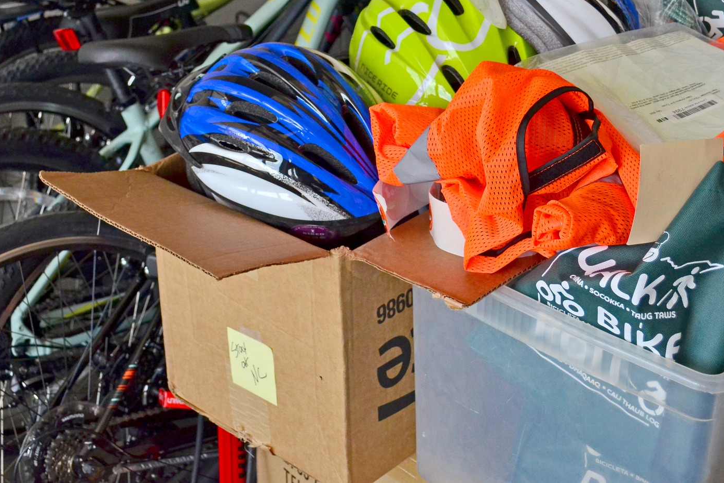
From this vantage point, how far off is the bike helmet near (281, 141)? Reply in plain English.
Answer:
The estimated depth of the bike helmet near (281, 141) from the camera is 172 cm.
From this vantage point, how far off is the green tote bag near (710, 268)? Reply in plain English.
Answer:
The estimated depth of the green tote bag near (710, 268) from the camera is 138 cm.
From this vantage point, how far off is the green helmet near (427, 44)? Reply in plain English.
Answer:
The estimated depth of the green helmet near (427, 44) from the camera is 178 cm.
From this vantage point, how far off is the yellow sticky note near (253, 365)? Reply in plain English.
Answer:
The estimated depth of the yellow sticky note near (253, 365) from the camera is 162 cm.
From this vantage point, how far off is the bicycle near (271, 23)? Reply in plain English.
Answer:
The estimated depth of the bicycle near (271, 23) from the camera is 254 cm.
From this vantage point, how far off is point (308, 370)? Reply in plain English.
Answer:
The estimated depth of point (308, 370) from the camera is 157 cm.
